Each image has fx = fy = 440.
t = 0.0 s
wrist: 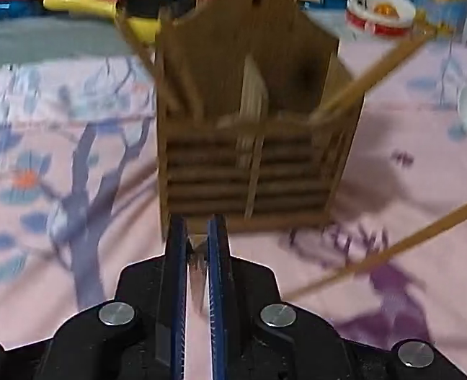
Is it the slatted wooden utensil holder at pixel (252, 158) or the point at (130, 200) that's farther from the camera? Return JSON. {"estimate": "point at (130, 200)"}
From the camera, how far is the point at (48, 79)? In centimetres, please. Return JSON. {"estimate_cm": 50.2}
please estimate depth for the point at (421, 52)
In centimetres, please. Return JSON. {"estimate_cm": 62.2}
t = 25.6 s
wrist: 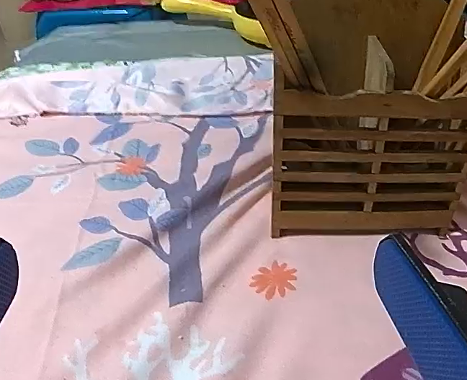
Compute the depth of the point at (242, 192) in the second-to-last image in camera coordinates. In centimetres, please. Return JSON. {"estimate_cm": 33.8}
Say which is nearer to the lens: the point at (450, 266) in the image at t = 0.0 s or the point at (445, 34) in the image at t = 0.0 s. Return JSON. {"estimate": "point at (450, 266) in the image at t = 0.0 s"}
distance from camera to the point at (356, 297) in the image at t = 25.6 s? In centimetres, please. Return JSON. {"estimate_cm": 28.1}
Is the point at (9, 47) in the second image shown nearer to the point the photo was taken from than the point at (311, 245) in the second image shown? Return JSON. {"estimate": false}
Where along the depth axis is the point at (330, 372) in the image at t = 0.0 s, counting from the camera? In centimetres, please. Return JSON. {"estimate_cm": 7.2}
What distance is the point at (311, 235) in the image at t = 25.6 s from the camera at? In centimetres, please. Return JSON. {"estimate_cm": 32.8}
